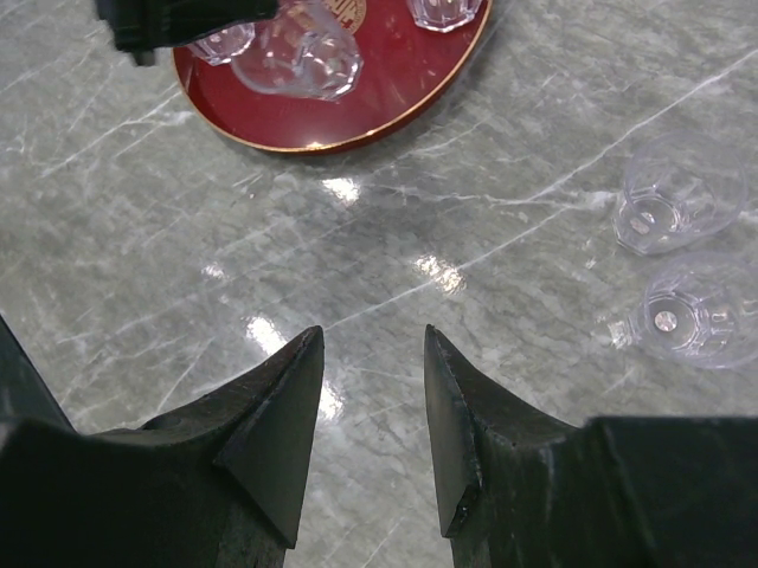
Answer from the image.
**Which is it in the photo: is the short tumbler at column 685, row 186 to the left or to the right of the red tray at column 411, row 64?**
right

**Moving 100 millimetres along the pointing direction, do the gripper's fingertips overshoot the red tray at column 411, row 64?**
nope

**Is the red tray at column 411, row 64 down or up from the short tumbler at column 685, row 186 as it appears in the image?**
up

